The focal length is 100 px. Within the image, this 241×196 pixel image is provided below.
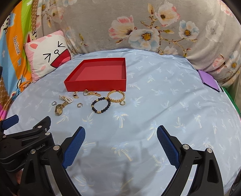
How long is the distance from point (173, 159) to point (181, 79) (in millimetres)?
498

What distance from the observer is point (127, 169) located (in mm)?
159

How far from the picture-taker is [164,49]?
0.601m

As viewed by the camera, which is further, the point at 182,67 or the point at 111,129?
the point at 182,67

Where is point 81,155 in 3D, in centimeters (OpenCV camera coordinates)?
(-9.1, 13.1, 17.9)

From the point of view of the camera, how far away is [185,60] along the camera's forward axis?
568mm

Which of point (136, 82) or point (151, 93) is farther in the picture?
point (136, 82)

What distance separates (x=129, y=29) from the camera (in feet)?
1.716

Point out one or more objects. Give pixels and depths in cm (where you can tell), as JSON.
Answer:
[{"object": "silver ring", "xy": [54, 103]}, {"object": "gold chain bangle", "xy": [116, 97]}, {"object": "small hoop earring", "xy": [79, 104]}, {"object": "gold watch", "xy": [60, 109], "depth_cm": 27.0}, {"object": "black bead bracelet", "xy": [101, 105]}, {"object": "pink cartoon pillow", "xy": [47, 55], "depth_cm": 46.1}]

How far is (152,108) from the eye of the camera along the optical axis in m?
0.287

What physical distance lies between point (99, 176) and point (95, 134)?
0.107 metres

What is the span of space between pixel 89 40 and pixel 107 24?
19.1 centimetres

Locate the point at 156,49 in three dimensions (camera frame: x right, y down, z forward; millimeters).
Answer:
(271, -369, 619)

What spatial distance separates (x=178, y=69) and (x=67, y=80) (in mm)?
609

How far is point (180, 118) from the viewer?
25.2 centimetres

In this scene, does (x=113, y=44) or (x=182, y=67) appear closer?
(x=182, y=67)

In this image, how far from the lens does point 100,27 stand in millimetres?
525

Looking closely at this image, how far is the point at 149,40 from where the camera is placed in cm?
56.9
